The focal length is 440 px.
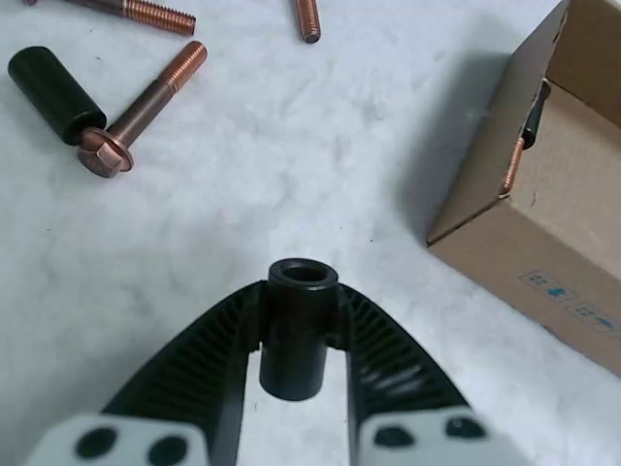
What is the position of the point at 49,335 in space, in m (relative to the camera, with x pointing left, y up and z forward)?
(0.087, -0.033, 0.142)

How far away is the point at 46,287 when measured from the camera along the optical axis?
14.7cm

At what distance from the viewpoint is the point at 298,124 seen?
7.84 inches

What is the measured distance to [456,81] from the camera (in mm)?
237

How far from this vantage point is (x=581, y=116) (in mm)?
248

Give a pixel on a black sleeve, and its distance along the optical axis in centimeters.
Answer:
[296, 340], 12.1 centimeters

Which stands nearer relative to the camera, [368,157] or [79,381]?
[79,381]

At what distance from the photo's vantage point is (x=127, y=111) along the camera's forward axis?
17.0cm

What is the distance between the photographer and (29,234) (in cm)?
15.2

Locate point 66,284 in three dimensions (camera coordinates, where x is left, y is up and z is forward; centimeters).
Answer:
(8.6, -1.7, 14.9)

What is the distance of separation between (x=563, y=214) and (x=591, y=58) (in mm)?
86

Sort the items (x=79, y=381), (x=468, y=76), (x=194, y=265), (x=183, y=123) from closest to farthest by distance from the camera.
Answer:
(x=79, y=381)
(x=194, y=265)
(x=183, y=123)
(x=468, y=76)

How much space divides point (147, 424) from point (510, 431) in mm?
149

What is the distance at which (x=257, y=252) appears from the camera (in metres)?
0.171

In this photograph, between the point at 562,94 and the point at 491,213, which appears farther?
the point at 562,94

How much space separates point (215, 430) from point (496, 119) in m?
0.185

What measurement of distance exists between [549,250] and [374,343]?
8.7cm

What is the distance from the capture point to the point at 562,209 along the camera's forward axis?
220mm
